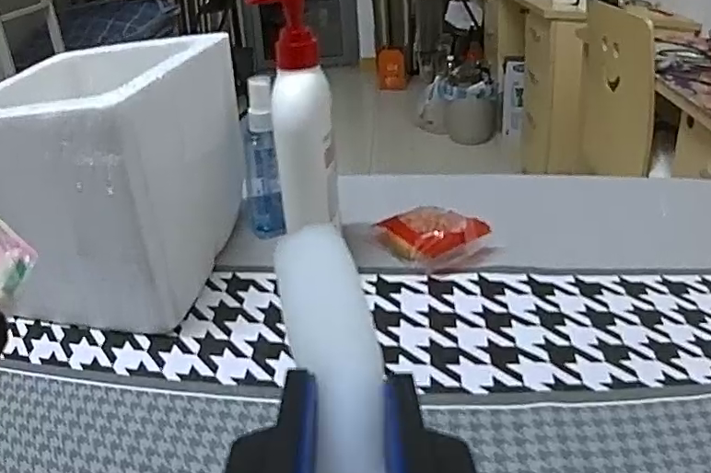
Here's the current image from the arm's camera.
Operator: If something were placed exactly halfway between the white pump bottle at column 303, row 141 and the red packet at column 434, row 235, would it appear to the left of the white pump bottle at column 303, row 141?
Robot: no
Operator: First claim: the white soft roll is nearer the camera than the white pump bottle at column 303, row 141. Second claim: the white pump bottle at column 303, row 141 is nearer the camera than the white soft roll. Which is false, the second claim or the first claim?
Robot: the second claim
Operator: If the white soft roll and the red packet at column 434, row 235 were slid sideways until both sat on one line of sight from the camera, which would be hidden behind the other, the red packet at column 434, row 235 or the white soft roll?
Robot: the red packet
Operator: Sweeping across the picture rightward, which of the red packet at column 434, row 235 or the white pump bottle at column 303, row 141 gets touched first?
Robot: the white pump bottle
Operator: Does the open white foam box at column 99, row 168 fall inside the left half of the frame?
Robot: yes
